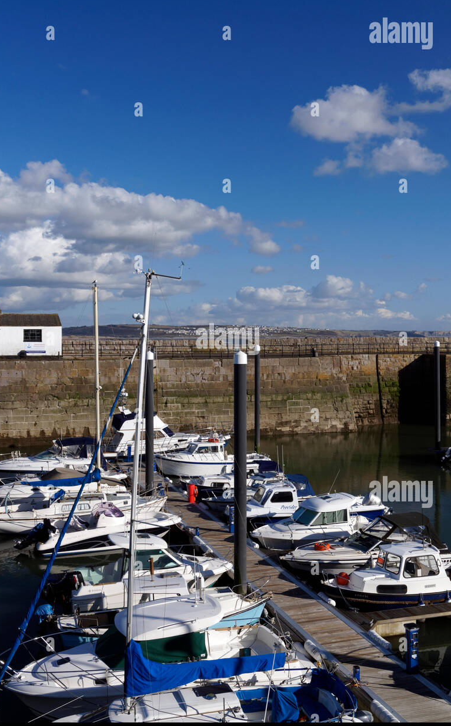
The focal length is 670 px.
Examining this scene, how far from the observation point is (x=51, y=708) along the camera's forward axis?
9680 millimetres

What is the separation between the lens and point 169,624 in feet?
31.3

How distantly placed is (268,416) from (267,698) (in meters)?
30.1

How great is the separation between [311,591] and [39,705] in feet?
20.5

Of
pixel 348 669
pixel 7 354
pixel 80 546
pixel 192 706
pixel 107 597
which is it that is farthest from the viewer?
pixel 7 354

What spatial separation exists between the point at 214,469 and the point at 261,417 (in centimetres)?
1250

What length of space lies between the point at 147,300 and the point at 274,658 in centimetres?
583

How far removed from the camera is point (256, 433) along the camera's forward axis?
31524mm

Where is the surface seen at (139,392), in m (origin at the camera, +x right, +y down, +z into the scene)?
(-1.30, 0.46, 10.09)

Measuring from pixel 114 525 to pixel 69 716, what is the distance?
9.35 metres

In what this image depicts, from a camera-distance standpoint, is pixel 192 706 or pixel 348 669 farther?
pixel 348 669

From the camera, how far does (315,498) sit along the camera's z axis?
58.6 feet

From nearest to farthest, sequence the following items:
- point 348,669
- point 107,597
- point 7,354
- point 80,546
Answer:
1. point 348,669
2. point 107,597
3. point 80,546
4. point 7,354

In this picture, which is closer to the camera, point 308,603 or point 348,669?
point 348,669

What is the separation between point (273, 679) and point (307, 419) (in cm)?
3071

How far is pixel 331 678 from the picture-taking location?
929 centimetres

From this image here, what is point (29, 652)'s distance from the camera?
1075 cm

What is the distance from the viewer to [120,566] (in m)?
13.9

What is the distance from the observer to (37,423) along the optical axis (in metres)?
34.3

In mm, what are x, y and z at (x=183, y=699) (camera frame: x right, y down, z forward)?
(-531, 4291, 8445)

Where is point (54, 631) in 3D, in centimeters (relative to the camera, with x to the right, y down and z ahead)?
(-319, 500, 1238)

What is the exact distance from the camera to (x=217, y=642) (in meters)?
10.3

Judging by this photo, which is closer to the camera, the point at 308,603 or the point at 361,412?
the point at 308,603
